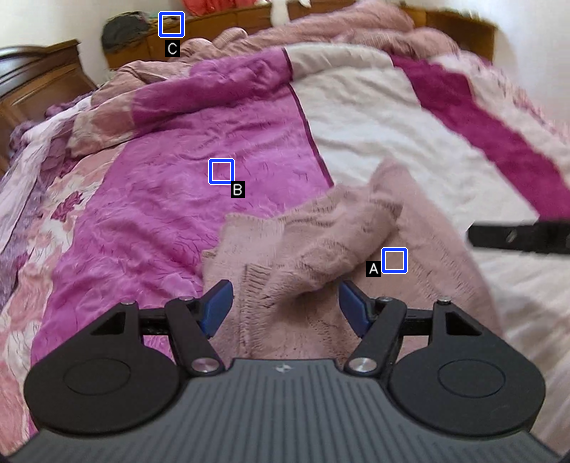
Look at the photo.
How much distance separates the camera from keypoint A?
17.9 cm.
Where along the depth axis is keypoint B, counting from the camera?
39.2 cm.
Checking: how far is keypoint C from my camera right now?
159.1 cm.
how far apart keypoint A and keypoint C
241.5 cm.
